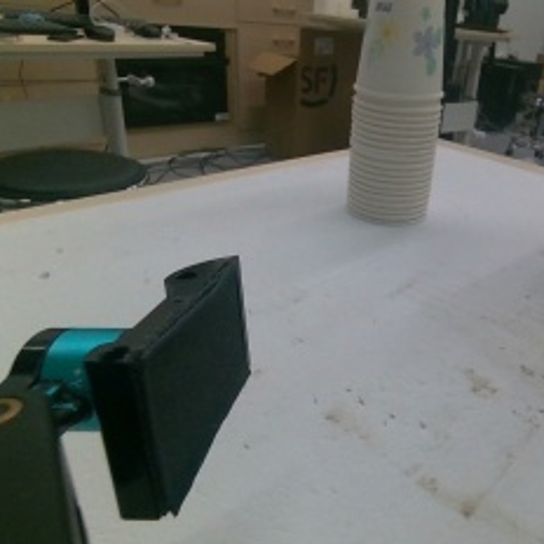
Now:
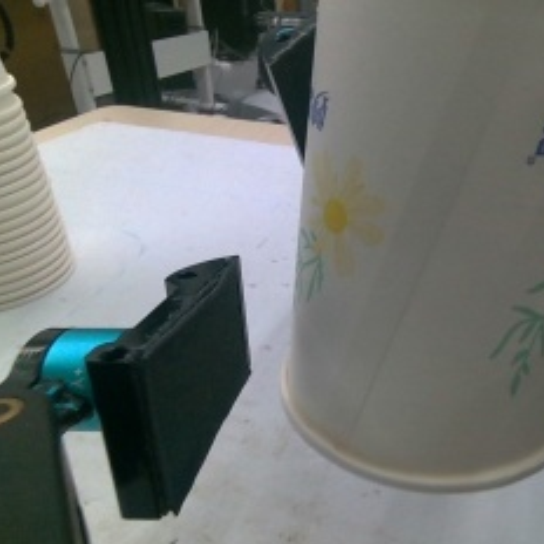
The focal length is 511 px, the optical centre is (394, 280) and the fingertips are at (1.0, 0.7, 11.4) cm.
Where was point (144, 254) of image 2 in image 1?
[469, 219]
